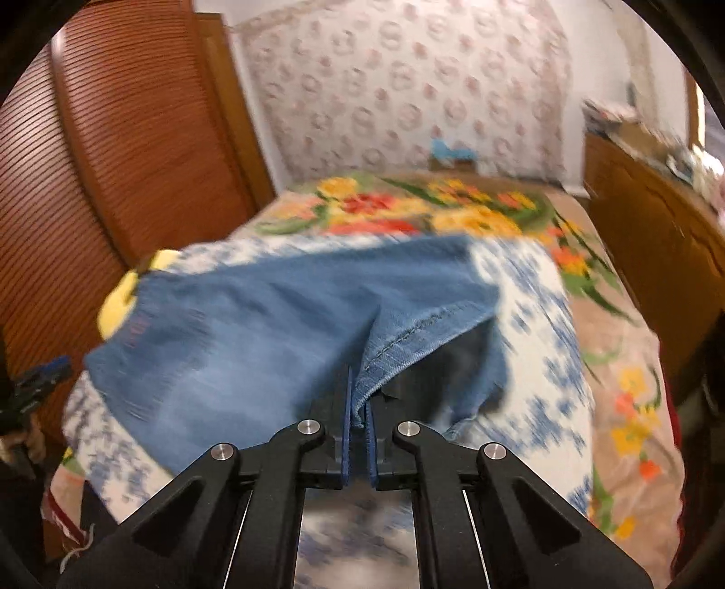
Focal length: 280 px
Any idea how far pixel (143, 463) is from pixel (472, 156) in feet? 6.4
How much more depth does pixel (472, 156) have than pixel (143, 463) in feet? 4.3
Checking: how far is pixel (503, 156) from my camera right now in feet? 5.0
How far back from pixel (350, 316) is pixel (405, 106) along the optical axis in feet? 4.2
Tell me how far into the scene pixel (293, 273) sits, measured from the camera. Use feet. 1.1
